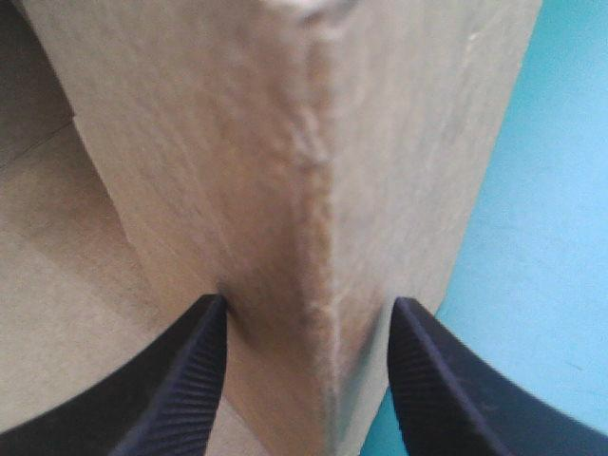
Measured from the camera, the surface at (177, 270) is fifteen centimetres away.
The distance from the camera to the surface at (602, 417) is nineteen centimetres.
Judging by eye, the surface at (396, 208) is ten centimetres from the camera.
The distance between the lens and the surface at (374, 162) is eight centimetres.
The surface at (394, 436) is at a depth of twenty centimetres.
